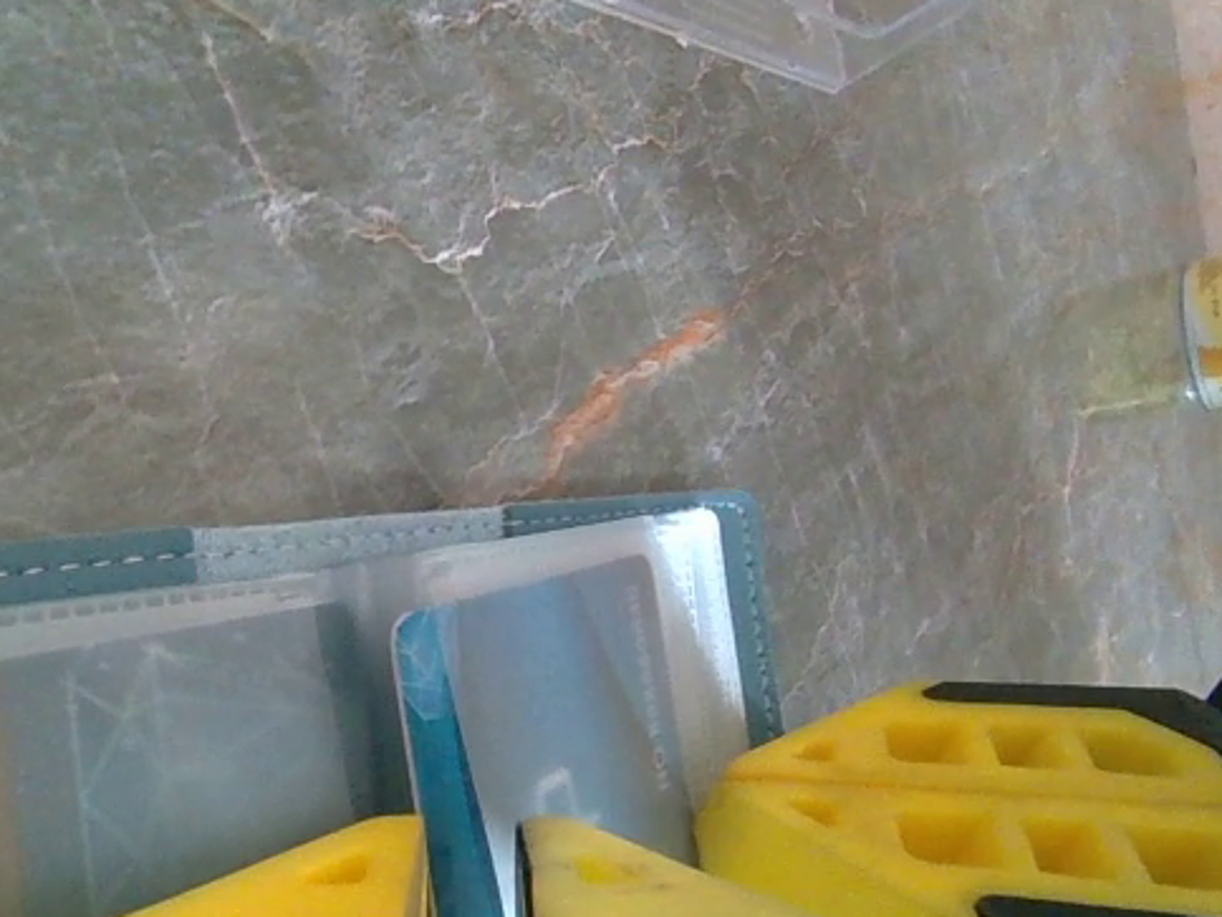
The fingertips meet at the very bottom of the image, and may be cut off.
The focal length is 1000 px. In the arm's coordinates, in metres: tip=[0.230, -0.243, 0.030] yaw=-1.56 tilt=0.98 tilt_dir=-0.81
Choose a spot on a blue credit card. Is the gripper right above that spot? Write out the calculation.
Blue credit card: pixel (440, 721)
Spot straight below the gripper: (453, 870)
Error right in the picture ~ 0.000 m
Error up in the picture ~ 0.014 m
Picture right, in the arm's axes = (cos(yaw), sin(yaw)) = (cos(-1.56), sin(-1.56)) = (0.011, -1.000)
Picture up, in the arm's axes = (-sin(yaw), cos(yaw)) = (1.000, 0.011)
Move = error right * picture right + error up * picture up = 0.000 * (0.011, -1.000) + 0.014 * (1.000, 0.011) = (0.014, 0.000) m
Target = tip + move = (0.230, -0.243) + (0.014, 0.000) = (0.244, -0.243) m
Distance to move = sqrt(0.014**2 + 0.000**2) = 0.014 m
Lined up (within 0.02 m)? 0.014 < 0.02, so yes
